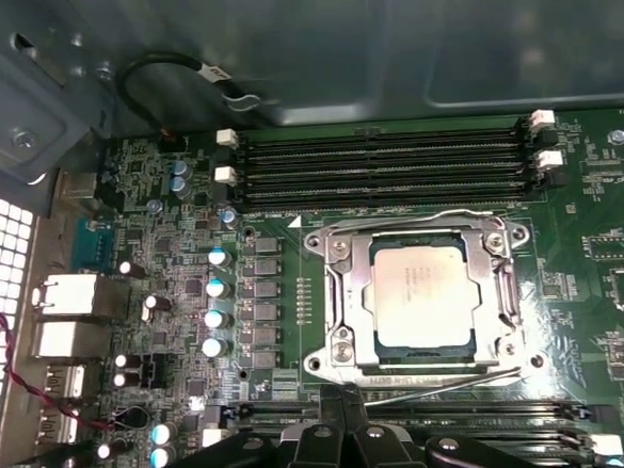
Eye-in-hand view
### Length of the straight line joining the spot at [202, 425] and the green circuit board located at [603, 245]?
About 18.9 cm.

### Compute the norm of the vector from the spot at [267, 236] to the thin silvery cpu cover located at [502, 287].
It comes to 10.9 cm.

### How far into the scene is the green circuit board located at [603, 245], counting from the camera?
Roughly 18.6 cm.

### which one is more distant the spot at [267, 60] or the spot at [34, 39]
It's the spot at [267, 60].

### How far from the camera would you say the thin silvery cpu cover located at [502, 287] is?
Estimated at 18.1 cm.

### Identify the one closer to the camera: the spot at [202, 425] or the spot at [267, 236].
The spot at [202, 425] is nearer.

